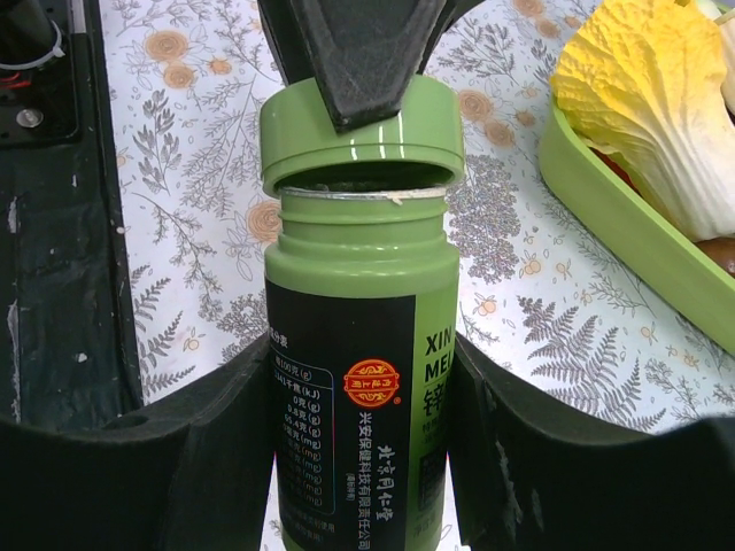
Guess how far point (449, 402) is from the lens. 4.6 inches.
Check whether the distance from the camera to the green pill bottle near (362, 380) exceeds 2.3 inches. Yes or no? Yes.
I'd like the distance from the camera to point (4, 404). 11.6 inches.
How far away from the viewer does point (461, 161) sit? 4.0 inches.
What's the 3D distance the green pill bottle near (362, 380) to point (114, 129)? 15.4 inches.
Looking at this photo, is point (433, 503) farther from the camera than point (365, 363)? Yes or no? Yes.
Find the depth of point (141, 374). 12.4 inches.
How far does point (114, 129) lie from the point of view of this shot? 15.2 inches.
